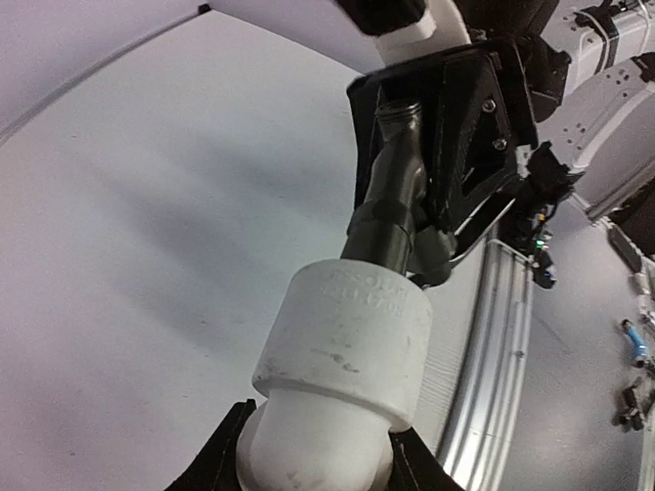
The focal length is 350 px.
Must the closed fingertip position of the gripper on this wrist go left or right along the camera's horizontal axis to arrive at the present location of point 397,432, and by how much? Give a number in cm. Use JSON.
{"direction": "right", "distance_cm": 1.9}

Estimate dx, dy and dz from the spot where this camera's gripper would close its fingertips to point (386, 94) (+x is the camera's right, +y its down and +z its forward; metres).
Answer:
(0.033, -0.124, 0.068)

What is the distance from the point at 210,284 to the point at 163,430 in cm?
15.8

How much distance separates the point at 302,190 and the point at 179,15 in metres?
0.555

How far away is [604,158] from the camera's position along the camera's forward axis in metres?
0.572

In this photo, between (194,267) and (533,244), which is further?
(533,244)

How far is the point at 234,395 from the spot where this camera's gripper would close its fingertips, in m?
0.247

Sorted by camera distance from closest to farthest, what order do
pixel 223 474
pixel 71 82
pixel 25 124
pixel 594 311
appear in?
pixel 223 474 → pixel 25 124 → pixel 71 82 → pixel 594 311

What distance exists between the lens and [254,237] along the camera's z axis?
400mm

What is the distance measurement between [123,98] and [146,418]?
450 millimetres

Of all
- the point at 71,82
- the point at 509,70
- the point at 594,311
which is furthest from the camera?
the point at 594,311

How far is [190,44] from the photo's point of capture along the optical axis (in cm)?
56.5

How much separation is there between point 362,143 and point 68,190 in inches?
15.19

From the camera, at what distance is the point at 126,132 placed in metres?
0.422

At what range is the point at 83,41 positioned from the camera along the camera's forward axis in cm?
43.9

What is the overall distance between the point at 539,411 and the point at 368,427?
1.594ft

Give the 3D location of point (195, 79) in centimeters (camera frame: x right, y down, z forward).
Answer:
(-20.4, -26.6, 51.4)

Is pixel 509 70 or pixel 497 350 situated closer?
pixel 509 70

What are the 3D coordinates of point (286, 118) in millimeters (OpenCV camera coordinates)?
(-51, -189, 521)

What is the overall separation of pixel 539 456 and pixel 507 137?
0.448 m

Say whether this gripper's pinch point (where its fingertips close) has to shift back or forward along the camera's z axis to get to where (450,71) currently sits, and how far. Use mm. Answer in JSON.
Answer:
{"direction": "forward", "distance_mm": 41}

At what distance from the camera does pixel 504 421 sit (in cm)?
35.7

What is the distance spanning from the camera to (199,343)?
32.1cm

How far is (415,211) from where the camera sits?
115 mm

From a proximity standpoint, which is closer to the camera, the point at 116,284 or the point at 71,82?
the point at 116,284

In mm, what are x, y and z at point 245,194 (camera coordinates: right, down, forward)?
(-92, -55, 426)

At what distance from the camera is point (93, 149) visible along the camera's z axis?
15.46 inches
